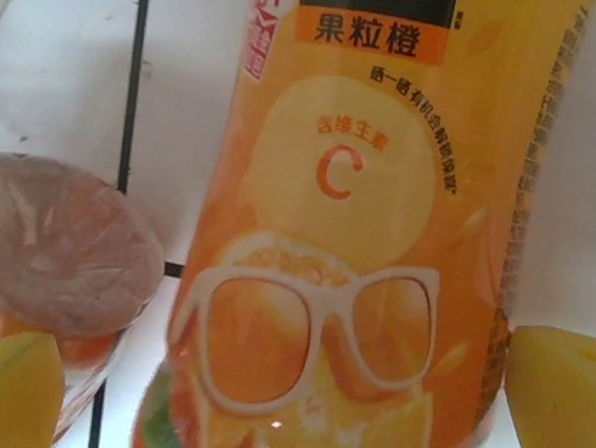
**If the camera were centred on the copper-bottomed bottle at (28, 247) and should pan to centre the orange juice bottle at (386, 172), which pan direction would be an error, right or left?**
left

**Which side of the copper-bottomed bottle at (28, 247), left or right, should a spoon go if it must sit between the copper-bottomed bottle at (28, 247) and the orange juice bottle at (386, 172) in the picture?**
right

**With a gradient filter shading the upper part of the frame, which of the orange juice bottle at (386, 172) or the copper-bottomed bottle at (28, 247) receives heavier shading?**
the orange juice bottle

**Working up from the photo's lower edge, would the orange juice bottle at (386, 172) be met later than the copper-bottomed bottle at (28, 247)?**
yes

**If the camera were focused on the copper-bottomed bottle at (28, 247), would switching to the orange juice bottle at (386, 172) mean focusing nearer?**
yes

